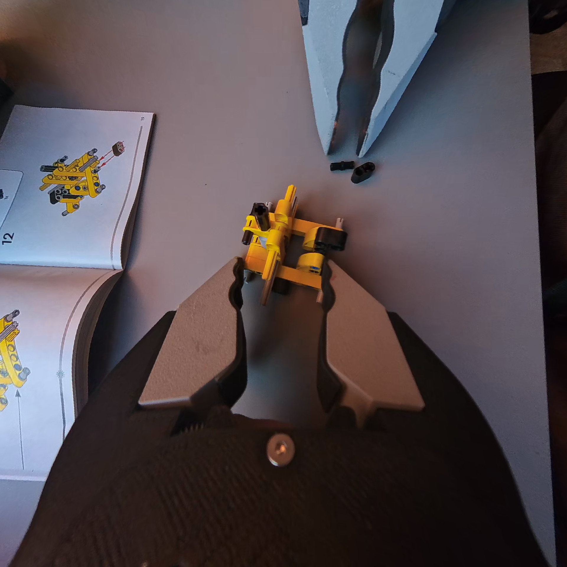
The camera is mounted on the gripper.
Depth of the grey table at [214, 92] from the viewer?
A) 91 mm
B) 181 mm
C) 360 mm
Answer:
B)
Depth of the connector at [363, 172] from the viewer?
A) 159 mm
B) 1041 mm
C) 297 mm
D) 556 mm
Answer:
A)
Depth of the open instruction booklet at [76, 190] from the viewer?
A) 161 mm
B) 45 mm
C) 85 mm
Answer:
A)
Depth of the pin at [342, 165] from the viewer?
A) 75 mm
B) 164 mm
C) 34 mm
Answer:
B)
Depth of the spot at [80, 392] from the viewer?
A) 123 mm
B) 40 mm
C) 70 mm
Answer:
A)
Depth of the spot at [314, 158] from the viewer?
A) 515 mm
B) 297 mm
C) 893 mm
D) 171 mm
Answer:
D)
